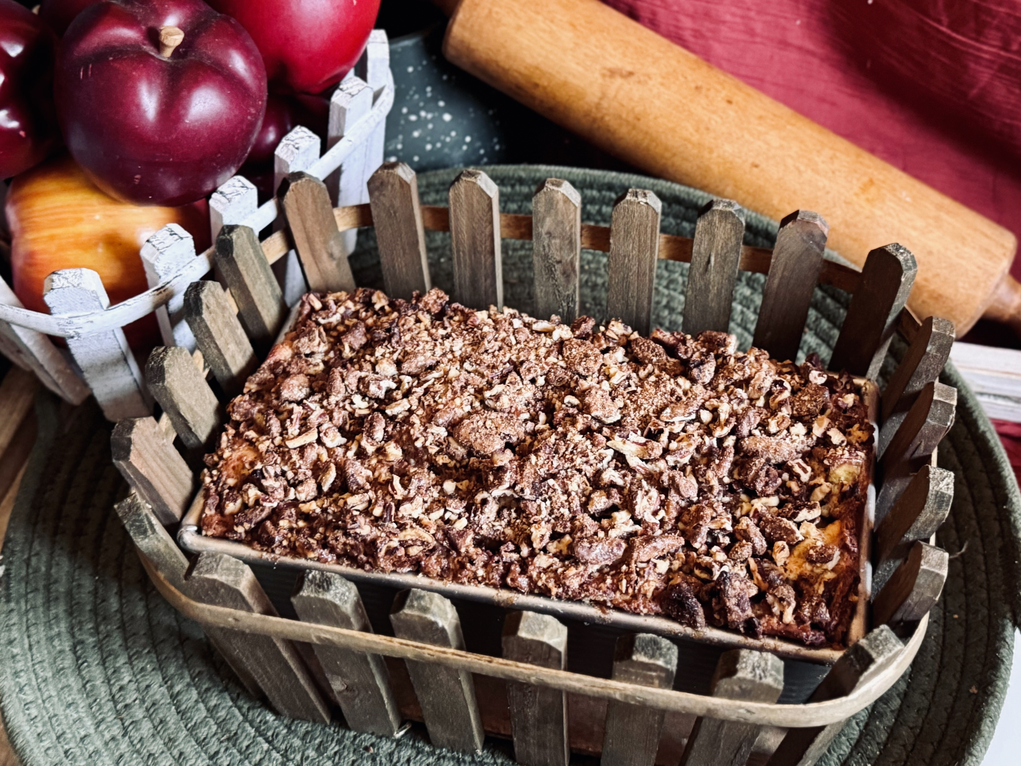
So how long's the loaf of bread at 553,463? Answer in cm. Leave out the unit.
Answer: 21.0
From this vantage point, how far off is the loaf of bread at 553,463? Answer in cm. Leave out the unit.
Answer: 40.8
